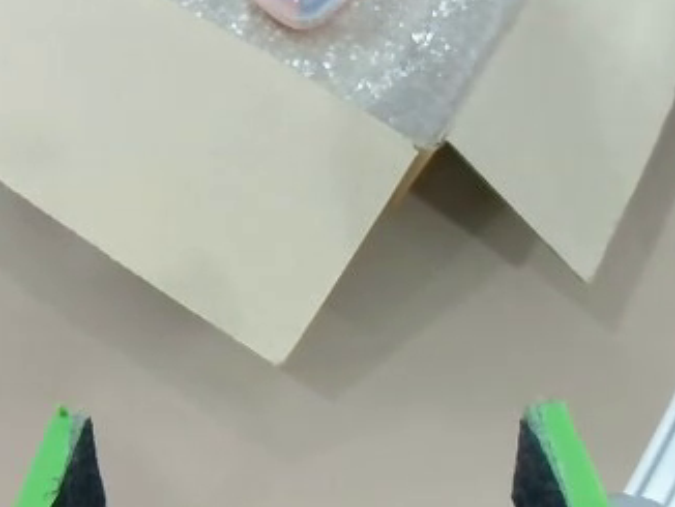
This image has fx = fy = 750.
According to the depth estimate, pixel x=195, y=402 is 0.403 m from the camera.
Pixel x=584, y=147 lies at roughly 0.374 m from the camera.
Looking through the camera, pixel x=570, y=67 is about 0.366 m away.
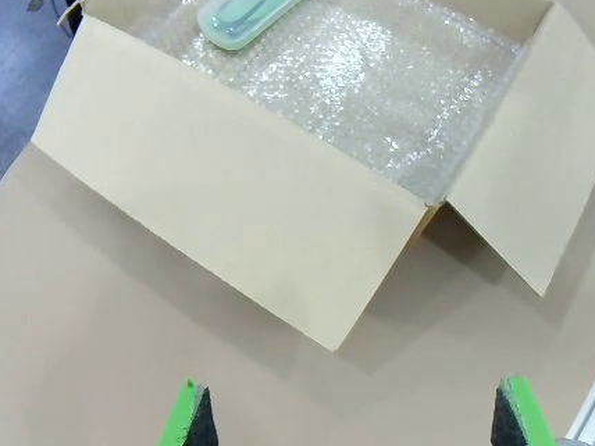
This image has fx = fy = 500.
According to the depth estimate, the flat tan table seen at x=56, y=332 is 0.415 m from the camera.
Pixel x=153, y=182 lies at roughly 0.386 m from the camera.
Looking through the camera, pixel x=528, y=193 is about 0.350 m away.
